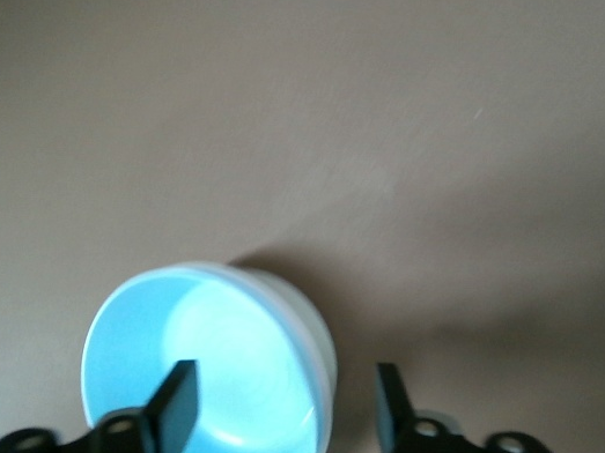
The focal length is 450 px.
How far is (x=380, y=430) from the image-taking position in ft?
0.45

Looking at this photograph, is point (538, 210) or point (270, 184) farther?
point (270, 184)

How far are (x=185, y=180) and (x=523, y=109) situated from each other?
178 mm

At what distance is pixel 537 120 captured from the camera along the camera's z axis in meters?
0.19

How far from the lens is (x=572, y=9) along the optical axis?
182 mm

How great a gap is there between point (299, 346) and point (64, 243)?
19.1 cm

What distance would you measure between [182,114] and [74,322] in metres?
0.15

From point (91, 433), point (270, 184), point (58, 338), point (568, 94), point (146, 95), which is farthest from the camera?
point (58, 338)

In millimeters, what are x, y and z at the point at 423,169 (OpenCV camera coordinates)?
(58, -27, 209)

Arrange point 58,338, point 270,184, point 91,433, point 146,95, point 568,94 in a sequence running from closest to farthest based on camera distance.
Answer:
point 91,433 → point 568,94 → point 270,184 → point 146,95 → point 58,338

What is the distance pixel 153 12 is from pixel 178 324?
17.8cm

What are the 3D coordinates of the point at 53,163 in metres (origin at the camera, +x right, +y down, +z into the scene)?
(-0.160, -0.041, 0.292)

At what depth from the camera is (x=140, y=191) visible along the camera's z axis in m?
0.27

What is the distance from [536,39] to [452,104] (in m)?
0.04

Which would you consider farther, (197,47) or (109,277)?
(109,277)

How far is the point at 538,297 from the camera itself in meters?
0.20

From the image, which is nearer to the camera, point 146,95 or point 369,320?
point 369,320

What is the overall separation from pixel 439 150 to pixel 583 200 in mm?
65

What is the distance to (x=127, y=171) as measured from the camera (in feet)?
0.89

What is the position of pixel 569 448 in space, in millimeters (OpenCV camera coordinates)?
(119, 99, 195)

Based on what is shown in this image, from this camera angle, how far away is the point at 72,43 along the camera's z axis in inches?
11.04

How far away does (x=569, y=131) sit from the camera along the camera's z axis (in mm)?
185

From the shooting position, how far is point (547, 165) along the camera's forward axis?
0.19 m
